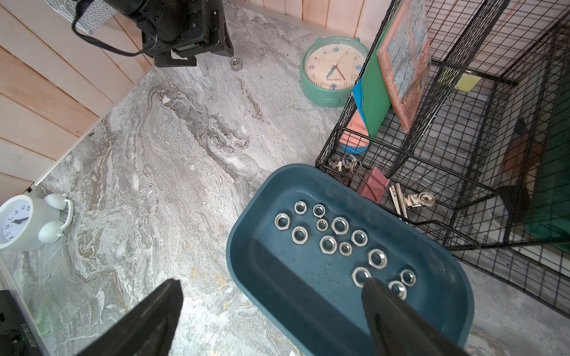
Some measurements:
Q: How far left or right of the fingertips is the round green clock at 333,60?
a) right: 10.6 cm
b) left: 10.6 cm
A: a) right: 10.6 cm
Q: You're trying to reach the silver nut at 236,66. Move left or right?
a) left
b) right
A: a) left
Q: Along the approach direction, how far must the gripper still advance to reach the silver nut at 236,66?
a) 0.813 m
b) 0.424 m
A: b) 0.424 m
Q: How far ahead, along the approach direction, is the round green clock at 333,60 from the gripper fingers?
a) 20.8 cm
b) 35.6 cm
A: b) 35.6 cm
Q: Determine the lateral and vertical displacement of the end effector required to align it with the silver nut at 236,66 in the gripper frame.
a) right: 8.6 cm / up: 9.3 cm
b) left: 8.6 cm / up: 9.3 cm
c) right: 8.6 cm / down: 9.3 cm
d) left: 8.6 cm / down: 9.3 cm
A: b) left: 8.6 cm / up: 9.3 cm
